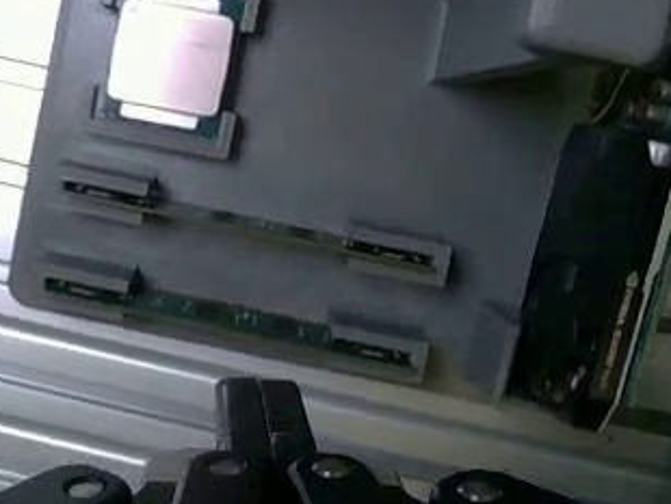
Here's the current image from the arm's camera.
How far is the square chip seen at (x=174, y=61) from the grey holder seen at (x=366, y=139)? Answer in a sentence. The 3D distance between the square chip seen at (x=174, y=61) and the grey holder seen at (x=366, y=139) comes to 7.8 cm.
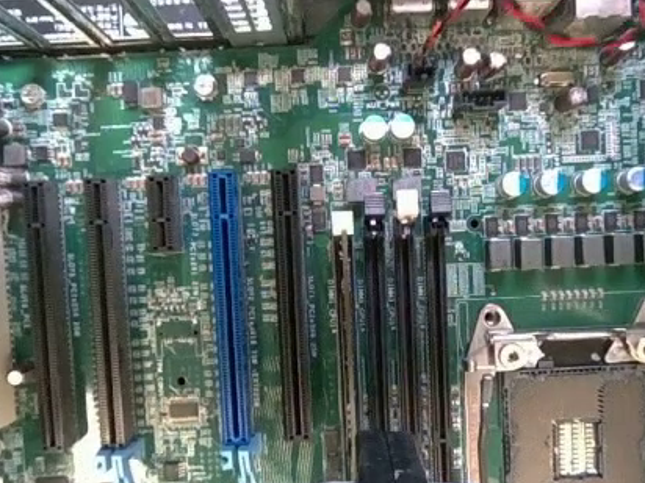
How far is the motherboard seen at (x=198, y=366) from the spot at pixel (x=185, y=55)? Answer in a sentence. The 3D distance between the motherboard seen at (x=198, y=366) and the spot at pixel (x=185, y=55) comes to 10.6 cm.
